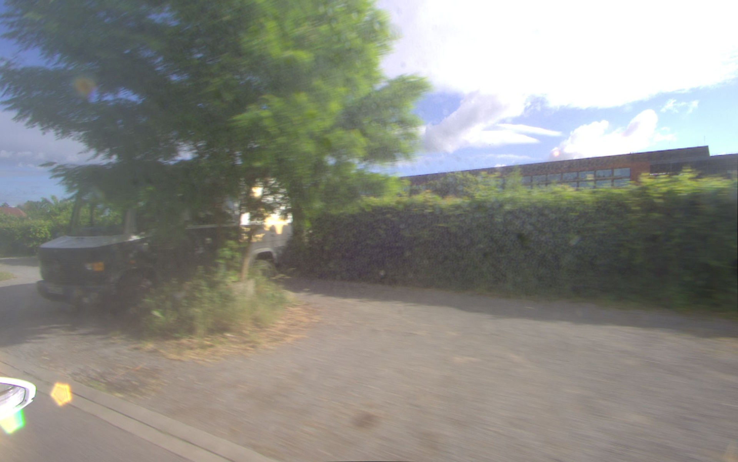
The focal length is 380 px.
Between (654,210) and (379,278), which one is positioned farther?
(379,278)

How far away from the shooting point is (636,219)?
7179mm

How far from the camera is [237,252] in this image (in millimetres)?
6545

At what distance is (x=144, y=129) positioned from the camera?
494 cm

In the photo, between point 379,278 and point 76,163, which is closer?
point 76,163

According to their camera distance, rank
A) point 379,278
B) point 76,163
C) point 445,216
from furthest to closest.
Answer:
point 379,278 > point 445,216 > point 76,163

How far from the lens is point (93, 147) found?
5.25m

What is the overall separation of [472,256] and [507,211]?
4.17 feet

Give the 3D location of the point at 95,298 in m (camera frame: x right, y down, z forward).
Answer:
(-5.51, 1.17, 7.59)

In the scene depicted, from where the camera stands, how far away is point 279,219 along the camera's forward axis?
398 inches

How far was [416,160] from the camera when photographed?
5800mm

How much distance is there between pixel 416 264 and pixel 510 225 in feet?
8.43

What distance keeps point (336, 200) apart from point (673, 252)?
637 centimetres

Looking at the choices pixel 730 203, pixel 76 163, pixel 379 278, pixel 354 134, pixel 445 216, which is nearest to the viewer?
pixel 354 134

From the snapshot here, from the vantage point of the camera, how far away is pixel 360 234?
1065 centimetres

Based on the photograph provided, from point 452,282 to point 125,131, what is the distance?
6989mm

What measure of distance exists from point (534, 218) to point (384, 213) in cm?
386

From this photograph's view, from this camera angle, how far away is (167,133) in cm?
619

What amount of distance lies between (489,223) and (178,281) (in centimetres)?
662

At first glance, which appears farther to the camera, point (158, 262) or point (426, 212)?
point (426, 212)

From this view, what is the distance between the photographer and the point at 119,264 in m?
6.40

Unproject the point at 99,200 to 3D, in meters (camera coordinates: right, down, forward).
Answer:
(-3.30, -0.45, 4.62)

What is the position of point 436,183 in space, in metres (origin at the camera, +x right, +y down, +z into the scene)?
(5.73, -4.45, 32.20)
